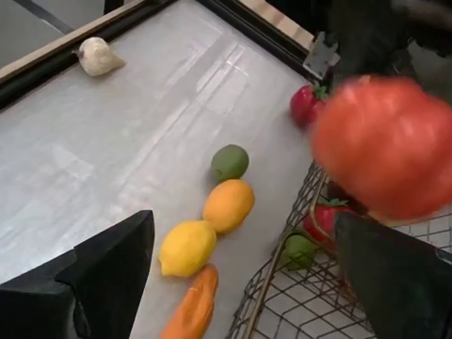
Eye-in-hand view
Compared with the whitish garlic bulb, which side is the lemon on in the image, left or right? Right
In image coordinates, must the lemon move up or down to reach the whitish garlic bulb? Up
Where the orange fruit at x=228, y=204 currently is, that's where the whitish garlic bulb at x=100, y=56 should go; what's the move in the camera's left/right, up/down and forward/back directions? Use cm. Right by 17.0 cm, then down by 19.3 cm, then back by 5.2 cm
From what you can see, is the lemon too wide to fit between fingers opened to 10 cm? No
